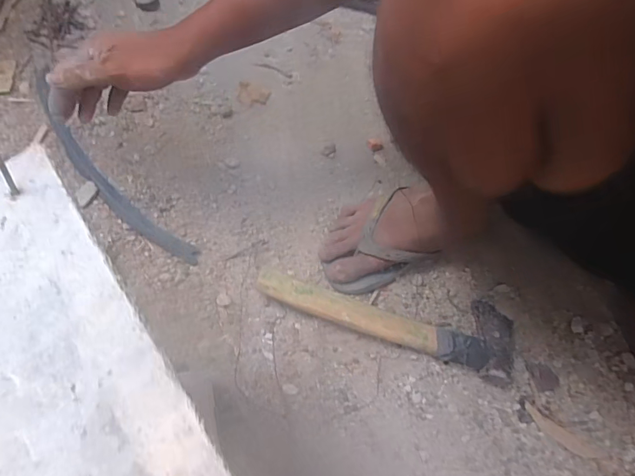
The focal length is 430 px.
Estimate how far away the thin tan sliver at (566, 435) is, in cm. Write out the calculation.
Edges: (524, 405), (603, 457)
True size across the view ≈ 10.6 cm
Size in pixels = √((603 − 524)² + (457 − 405)²) = 95 px
Distance = focal length × true size / size in pixels = 430 × 10.6 / 95 = 48.0 cm
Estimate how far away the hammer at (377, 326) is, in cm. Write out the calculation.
Edges: (257, 281), (490, 360)
True size across the view ≈ 29.0 cm
Size in pixels = √((490 − 257)² + (360 − 281)²) = 246 px
Distance = focal length × true size / size in pixels = 430 × 29.0 / 246 = 50.7 cm
